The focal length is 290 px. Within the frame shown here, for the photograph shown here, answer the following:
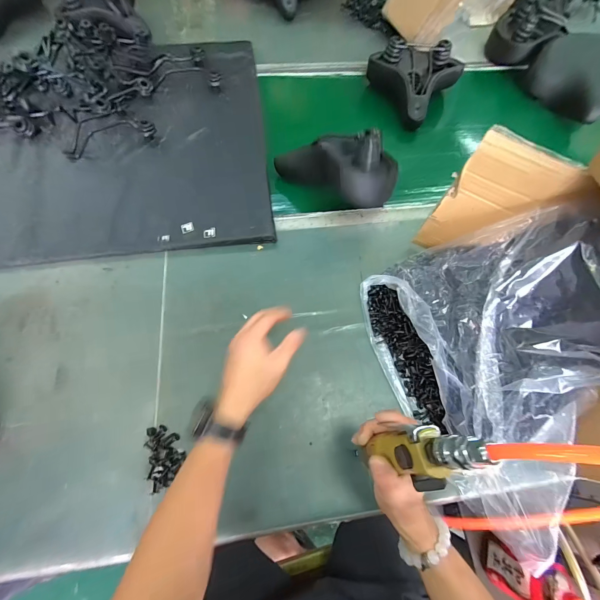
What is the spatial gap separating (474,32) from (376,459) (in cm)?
129.2

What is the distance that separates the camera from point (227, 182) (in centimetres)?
61.1

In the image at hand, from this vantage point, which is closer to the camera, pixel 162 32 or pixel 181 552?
pixel 181 552

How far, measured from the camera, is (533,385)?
0.371 meters

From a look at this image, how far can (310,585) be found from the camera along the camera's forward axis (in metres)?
0.466

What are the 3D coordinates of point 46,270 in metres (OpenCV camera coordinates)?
(-0.474, -0.055, 0.534)

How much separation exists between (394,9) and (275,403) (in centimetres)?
110.7

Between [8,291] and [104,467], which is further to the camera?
[8,291]

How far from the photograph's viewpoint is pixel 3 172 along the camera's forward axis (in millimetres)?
610

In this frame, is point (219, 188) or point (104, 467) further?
point (219, 188)

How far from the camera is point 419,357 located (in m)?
0.482

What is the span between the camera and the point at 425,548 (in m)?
0.309

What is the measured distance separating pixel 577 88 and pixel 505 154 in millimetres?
655

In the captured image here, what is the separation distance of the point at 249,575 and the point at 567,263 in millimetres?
659

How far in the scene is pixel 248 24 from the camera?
35.66 inches

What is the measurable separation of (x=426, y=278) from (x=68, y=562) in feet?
2.178

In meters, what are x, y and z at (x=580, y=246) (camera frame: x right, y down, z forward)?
(0.338, -0.064, 0.346)

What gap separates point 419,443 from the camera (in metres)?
0.240

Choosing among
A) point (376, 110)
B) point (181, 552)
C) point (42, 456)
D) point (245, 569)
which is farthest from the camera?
point (376, 110)

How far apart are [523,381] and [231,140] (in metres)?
0.707

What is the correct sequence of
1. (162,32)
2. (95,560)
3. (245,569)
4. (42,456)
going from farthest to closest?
(162,32) > (245,569) > (42,456) > (95,560)

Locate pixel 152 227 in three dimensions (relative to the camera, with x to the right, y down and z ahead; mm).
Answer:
(-290, -142, 562)

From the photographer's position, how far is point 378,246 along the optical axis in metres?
0.594
